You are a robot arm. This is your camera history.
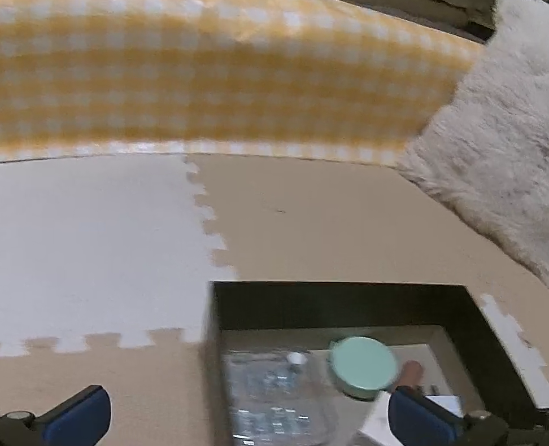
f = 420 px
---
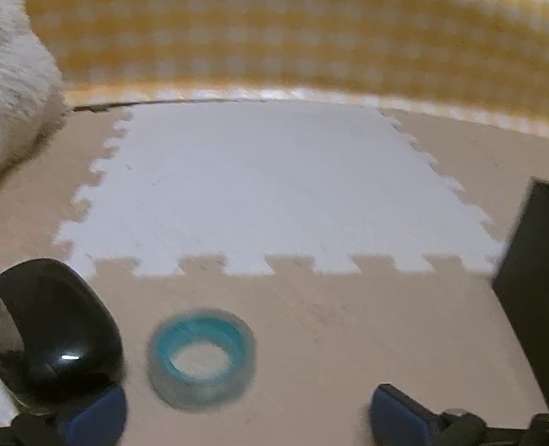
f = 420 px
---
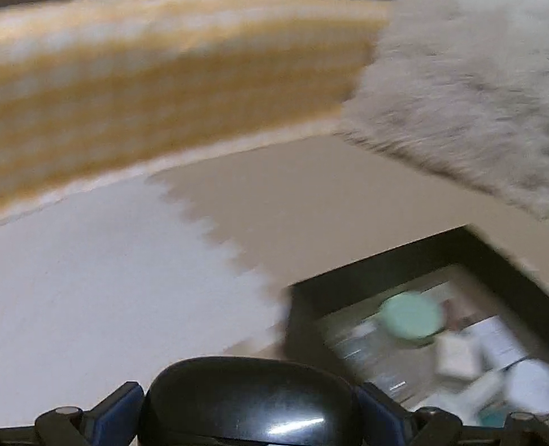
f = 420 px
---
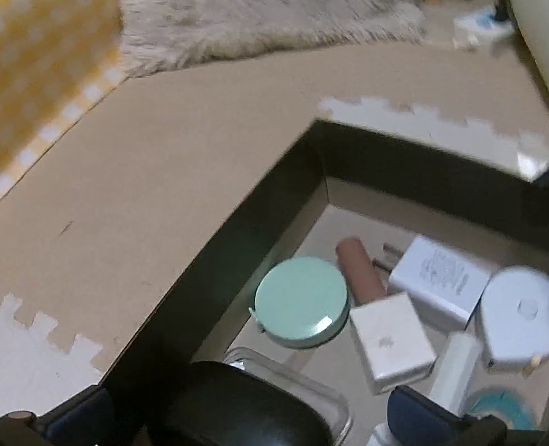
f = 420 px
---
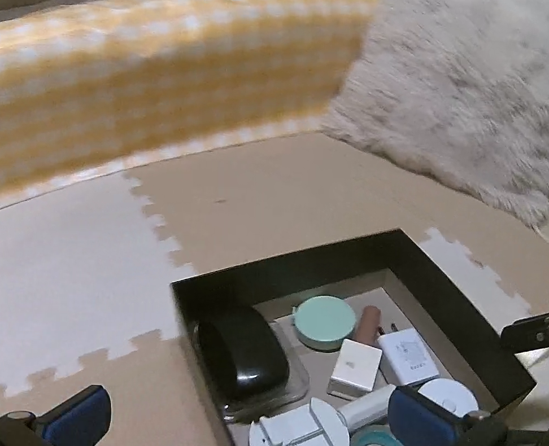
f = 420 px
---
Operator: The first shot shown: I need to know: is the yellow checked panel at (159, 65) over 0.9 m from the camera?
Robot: No
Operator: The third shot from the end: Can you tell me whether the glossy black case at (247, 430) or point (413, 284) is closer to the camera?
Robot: glossy black case at (247, 430)
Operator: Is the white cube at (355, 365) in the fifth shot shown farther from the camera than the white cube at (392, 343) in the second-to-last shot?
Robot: Yes
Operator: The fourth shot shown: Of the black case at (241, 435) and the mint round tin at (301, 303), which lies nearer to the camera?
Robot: black case
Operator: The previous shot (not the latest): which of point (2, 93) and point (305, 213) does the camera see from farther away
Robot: point (2, 93)
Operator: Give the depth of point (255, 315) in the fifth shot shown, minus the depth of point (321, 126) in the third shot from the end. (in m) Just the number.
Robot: -0.369
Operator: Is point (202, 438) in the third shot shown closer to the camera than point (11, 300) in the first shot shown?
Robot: Yes
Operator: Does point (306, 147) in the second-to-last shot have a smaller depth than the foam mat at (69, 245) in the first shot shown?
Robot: Yes
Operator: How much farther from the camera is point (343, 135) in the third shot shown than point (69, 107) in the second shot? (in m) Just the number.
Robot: 0.228
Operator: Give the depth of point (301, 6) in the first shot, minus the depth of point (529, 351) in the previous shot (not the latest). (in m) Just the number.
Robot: 0.282
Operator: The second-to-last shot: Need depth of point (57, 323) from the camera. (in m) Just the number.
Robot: 0.253
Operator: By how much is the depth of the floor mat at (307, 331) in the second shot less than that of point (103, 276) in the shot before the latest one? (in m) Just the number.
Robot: 0.092
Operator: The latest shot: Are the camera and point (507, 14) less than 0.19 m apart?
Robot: No
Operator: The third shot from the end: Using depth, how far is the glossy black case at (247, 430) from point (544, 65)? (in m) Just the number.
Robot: 0.617
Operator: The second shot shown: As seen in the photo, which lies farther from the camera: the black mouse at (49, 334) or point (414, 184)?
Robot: point (414, 184)
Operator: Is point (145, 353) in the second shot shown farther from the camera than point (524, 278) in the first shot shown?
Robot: No
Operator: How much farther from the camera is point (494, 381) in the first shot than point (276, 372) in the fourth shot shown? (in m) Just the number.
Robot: 0.050
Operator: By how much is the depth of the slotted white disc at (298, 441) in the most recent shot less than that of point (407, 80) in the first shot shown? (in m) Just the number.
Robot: 0.298
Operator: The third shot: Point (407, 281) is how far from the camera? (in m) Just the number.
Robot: 0.343
